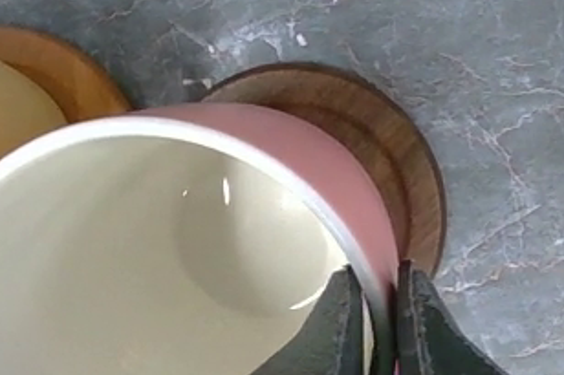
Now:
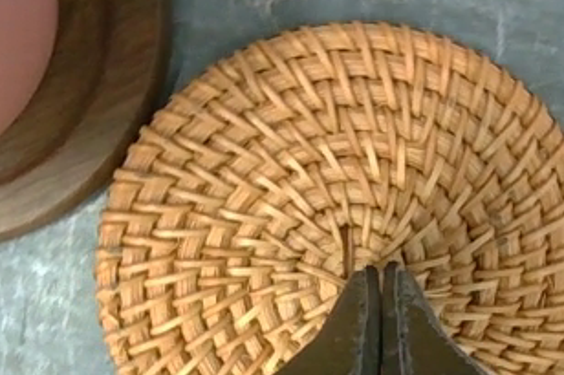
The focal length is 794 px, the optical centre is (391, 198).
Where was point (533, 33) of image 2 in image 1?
out of view
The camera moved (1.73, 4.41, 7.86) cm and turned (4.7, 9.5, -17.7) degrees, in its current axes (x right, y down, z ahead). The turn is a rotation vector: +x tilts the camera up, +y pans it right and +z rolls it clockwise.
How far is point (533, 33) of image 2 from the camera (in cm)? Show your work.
Match in image 1: out of view, so can't triangulate
Depth: about 16.0 cm
